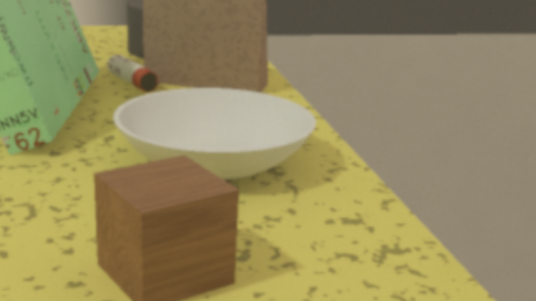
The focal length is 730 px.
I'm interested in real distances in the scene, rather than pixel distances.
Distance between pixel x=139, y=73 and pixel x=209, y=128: 12.7cm
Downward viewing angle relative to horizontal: 21°
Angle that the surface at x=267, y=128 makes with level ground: 43°
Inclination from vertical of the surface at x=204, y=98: 33°
